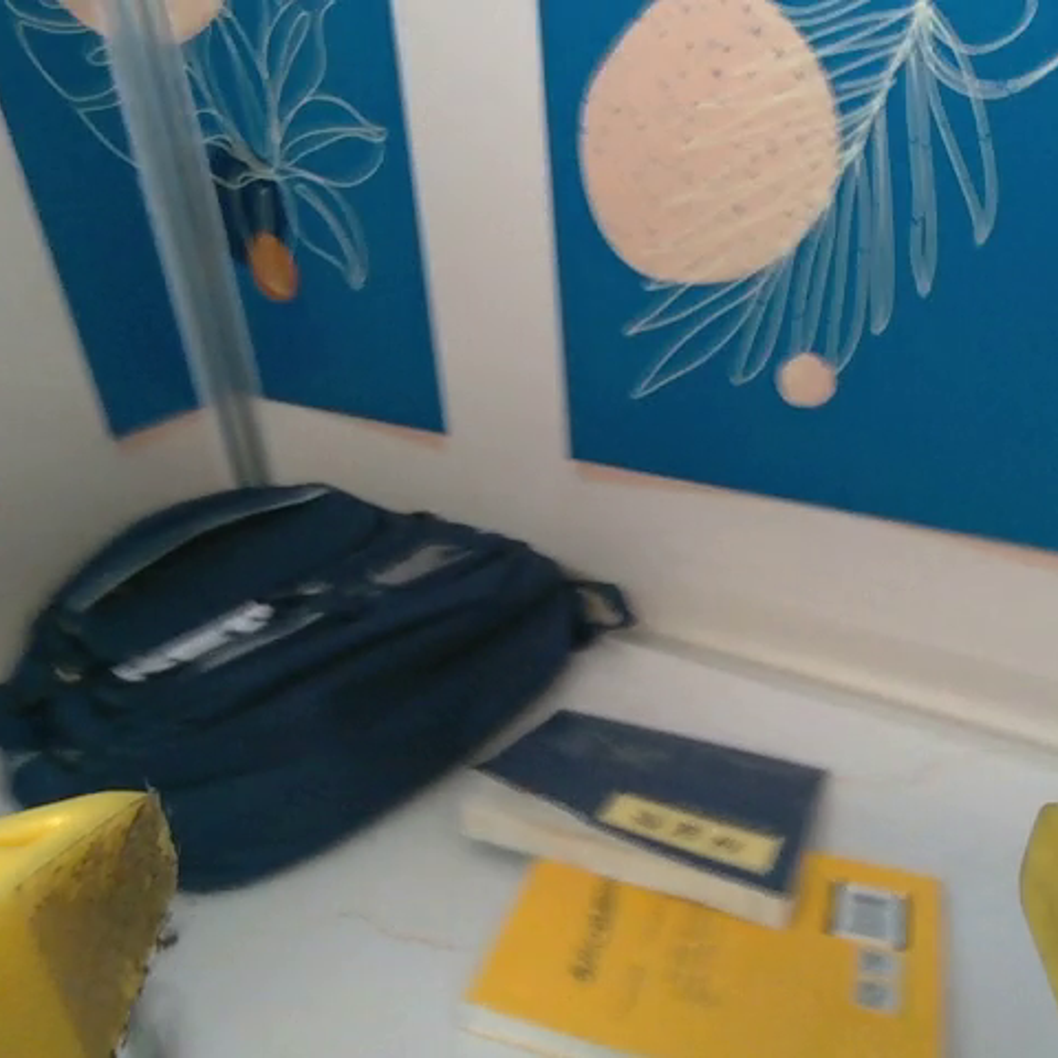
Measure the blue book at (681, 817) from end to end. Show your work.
True size ≈ 18.7 cm
Edges: (479, 766), (805, 849)
Size in pixels = √((805 − 479)² + (849 − 766)²) = 336 px
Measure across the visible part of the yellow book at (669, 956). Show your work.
True size ≈ 21.9 cm
Edges: (488, 956), (942, 956)
Size in pixels = 942 − 488 = 454 px
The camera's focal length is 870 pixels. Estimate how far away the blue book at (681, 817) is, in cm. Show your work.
Depth = focal length × true size ÷ size in pixels = 870 × 18.7 ÷ 336 = 48.4 cm
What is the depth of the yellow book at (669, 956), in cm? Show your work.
Depth = focal length × true size ÷ size in pixels = 870 × 21.9 ÷ 454 = 42.0 cm
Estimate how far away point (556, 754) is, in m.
0.536
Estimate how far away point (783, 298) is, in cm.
54.2
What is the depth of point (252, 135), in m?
0.728
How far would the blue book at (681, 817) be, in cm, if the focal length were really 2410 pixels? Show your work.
Depth = focal length × true size ÷ size in pixels = 2410 × 18.7 ÷ 336 = 134.1 cm
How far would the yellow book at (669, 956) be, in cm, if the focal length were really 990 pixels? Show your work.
Depth = focal length × true size ÷ size in pixels = 990 × 21.9 ÷ 454 = 47.8 cm
